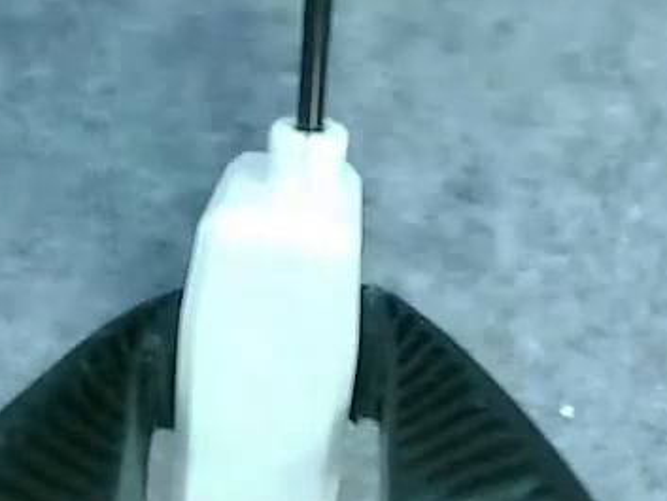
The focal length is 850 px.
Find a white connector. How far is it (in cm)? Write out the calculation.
Position in the image: (269, 312)
Opposite edges: (180, 341), (356, 353)
Span in the image = √((356 − 180)² + (353 − 341)²) = 176 px
True span ≈ 2.2 cm
Distance = focal length × true span ÷ span in the image = 850 × 2.2 ÷ 176 = 10.6 cm
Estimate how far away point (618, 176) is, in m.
0.13
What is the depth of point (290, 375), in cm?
10.7
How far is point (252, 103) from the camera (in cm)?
12.2
